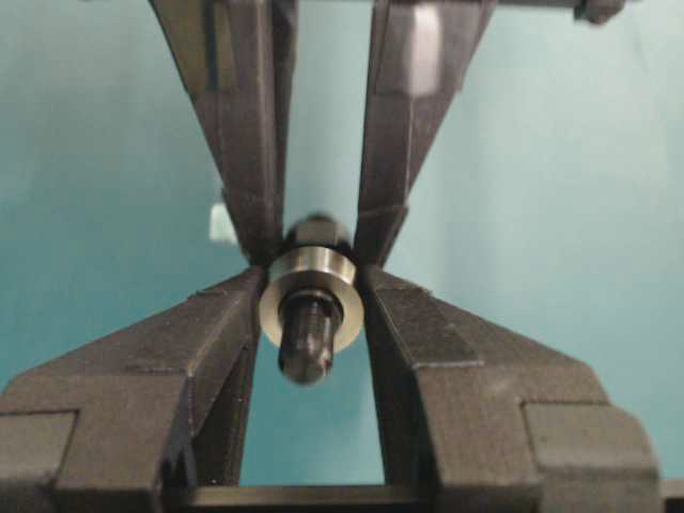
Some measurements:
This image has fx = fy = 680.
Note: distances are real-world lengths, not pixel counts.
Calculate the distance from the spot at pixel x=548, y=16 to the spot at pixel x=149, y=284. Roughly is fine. My estimate is 20 centimetres.
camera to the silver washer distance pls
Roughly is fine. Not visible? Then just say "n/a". The silver washer sits about 16 centimetres away.
